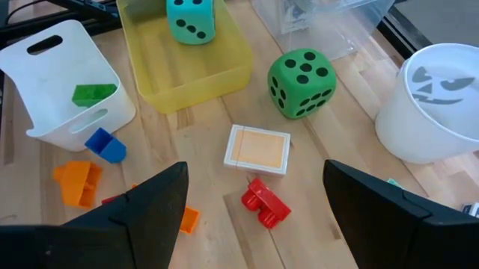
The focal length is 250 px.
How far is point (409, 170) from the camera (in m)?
0.36
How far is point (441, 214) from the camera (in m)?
0.06
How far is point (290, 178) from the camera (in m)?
0.36
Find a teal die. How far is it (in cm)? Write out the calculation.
Location: (190, 18)
Endpoints: (168, 22), (214, 22)
Apparent span = 214 - 168 = 46 px
Physical span ≈ 8.0 cm
Distance = focal length × physical span / apparent span = 250 × 8.0 / 46 = 43.5 cm
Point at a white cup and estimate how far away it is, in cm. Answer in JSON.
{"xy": [438, 104], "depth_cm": 38.3}
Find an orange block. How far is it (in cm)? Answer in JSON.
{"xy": [76, 181], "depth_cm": 33.8}
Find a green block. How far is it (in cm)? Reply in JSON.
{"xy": [94, 93], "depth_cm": 38.8}
